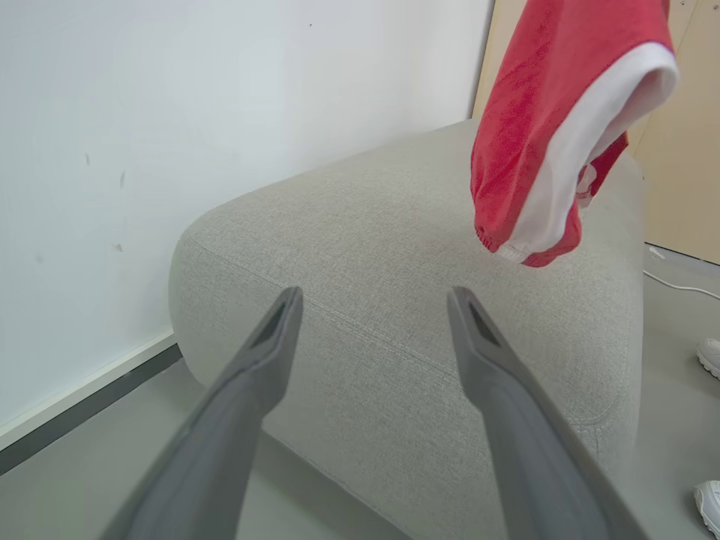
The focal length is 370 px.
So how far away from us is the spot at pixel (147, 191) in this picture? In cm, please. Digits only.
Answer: 53.9
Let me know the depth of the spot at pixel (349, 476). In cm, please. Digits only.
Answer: 38.5
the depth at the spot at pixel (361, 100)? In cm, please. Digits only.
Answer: 87.6
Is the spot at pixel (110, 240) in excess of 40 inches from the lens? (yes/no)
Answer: No
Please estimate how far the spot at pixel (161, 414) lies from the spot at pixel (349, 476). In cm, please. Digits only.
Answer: 36.2
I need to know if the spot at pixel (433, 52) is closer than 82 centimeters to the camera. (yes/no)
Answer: No
